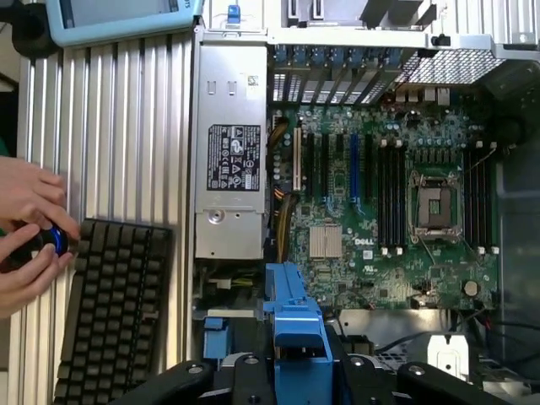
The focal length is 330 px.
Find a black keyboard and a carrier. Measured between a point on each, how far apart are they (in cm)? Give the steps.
Black keyboard: pixel (110, 312), depth ≈ 44.3 cm
Carrier: pixel (296, 330), depth ≈ 10.7 cm
Gap in the image plane ≈ 24.5 cm
Depth gap = 44.3 - 10.7 = 33.6 cm
Distance = √(gap in the image plane² + depth gap²) = √(24.5² + 33.6²) = 41.6 cm
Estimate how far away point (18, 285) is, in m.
0.406
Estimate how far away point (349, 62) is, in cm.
35.8
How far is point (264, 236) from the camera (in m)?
0.332
